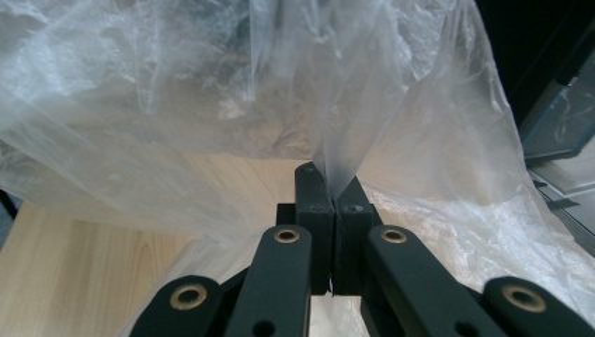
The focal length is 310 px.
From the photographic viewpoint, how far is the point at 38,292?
263 mm

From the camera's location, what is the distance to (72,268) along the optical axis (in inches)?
11.09

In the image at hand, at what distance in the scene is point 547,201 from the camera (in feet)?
4.471

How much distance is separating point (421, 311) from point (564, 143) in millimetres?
1910

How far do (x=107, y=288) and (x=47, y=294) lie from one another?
0.157ft

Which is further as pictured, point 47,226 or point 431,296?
point 47,226

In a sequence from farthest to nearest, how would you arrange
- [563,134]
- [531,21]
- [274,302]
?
[563,134], [531,21], [274,302]

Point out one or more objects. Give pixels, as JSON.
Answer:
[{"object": "bag", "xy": [176, 106]}]

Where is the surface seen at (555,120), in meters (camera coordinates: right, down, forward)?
(1.115, -0.208, 1.307)

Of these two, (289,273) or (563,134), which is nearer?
(289,273)

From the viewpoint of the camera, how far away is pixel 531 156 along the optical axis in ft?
4.664

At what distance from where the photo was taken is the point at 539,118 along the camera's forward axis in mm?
1240

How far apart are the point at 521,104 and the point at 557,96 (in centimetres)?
15.2

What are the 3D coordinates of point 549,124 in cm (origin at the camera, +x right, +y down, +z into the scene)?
(109.5, -19.1, 131.2)

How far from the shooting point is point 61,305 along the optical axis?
25.7 cm

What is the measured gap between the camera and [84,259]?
11.44 inches

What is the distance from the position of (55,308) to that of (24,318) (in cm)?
2.1

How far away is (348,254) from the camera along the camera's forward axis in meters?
0.081
